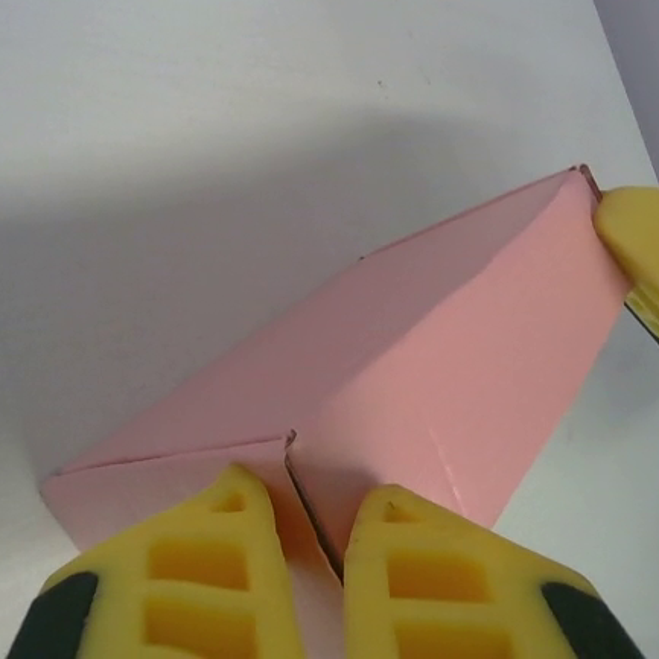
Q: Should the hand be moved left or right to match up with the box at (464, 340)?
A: right
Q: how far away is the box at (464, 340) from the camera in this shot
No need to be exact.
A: 119 millimeters
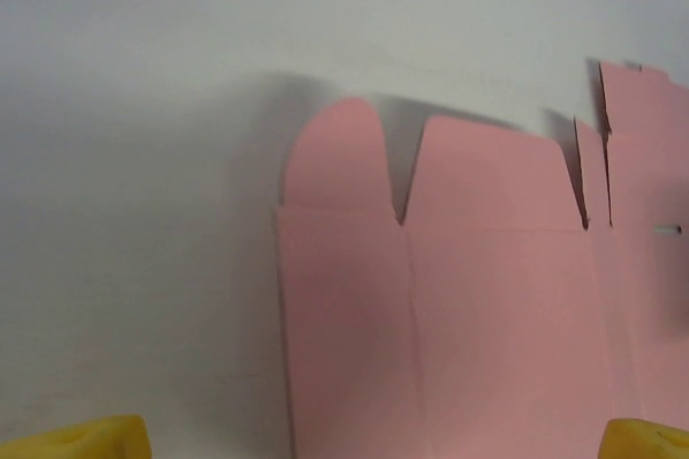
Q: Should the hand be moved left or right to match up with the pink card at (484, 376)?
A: right
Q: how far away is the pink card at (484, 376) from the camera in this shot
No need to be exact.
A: 159 millimeters
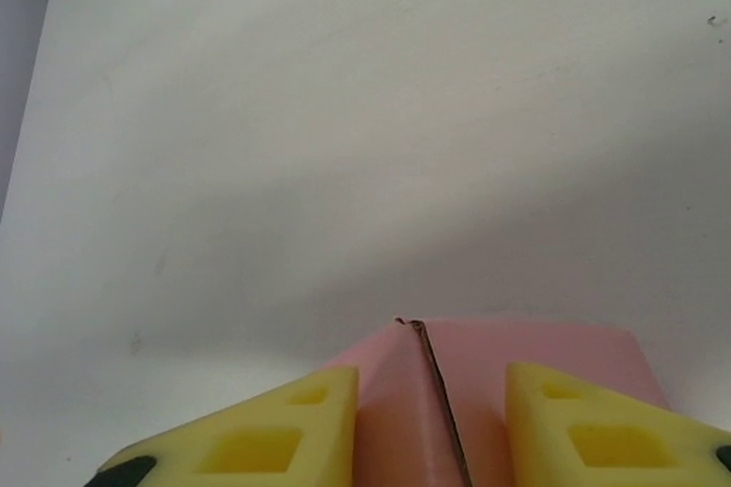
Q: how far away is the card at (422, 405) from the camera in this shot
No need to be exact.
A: 88 millimeters
